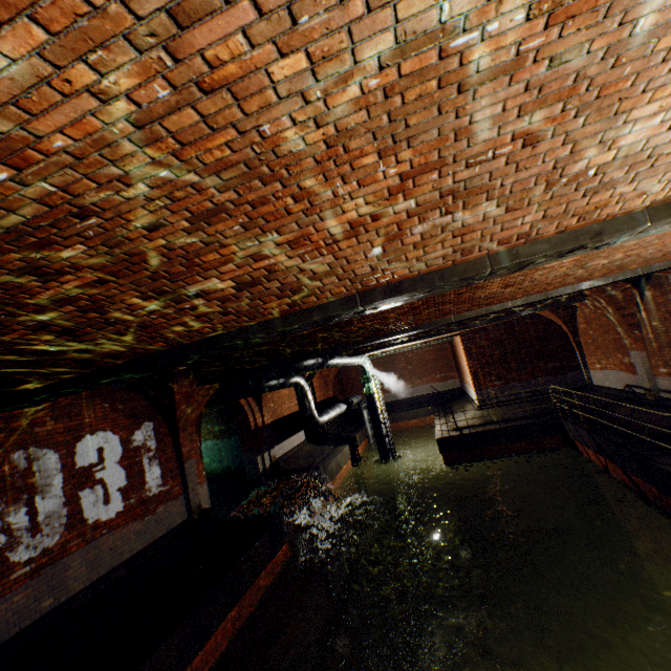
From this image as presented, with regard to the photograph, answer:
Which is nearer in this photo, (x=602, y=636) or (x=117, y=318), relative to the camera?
(x=117, y=318)

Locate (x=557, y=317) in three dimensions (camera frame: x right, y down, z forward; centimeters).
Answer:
(1013, -84, 1532)

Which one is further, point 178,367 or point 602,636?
point 602,636

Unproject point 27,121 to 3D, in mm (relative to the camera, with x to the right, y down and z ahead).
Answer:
(-1077, -750, 1174)

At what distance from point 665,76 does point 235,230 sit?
7.89ft

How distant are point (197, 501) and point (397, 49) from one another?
37.2 ft

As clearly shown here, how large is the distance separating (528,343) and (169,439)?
1586cm

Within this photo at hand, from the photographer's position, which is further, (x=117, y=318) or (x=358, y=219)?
(x=117, y=318)

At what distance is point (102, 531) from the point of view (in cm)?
734

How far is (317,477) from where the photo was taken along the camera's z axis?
43.0 feet

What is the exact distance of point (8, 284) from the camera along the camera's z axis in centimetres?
227

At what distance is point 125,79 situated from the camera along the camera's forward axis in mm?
1109

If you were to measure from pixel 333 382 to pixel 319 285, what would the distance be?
77.6ft

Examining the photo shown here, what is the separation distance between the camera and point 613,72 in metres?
1.57

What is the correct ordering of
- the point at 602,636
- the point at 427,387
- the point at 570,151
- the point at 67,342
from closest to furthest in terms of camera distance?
1. the point at 570,151
2. the point at 67,342
3. the point at 602,636
4. the point at 427,387

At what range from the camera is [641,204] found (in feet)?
8.93

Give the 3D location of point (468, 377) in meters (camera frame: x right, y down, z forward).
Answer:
(7.21, 2.31, 18.23)

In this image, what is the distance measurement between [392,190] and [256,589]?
9688mm

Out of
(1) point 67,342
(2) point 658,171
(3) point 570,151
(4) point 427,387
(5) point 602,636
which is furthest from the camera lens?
(4) point 427,387

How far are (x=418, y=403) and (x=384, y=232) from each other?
83.5 ft

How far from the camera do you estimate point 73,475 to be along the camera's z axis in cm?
708

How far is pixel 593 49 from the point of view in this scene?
1.43m

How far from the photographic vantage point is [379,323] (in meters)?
7.60
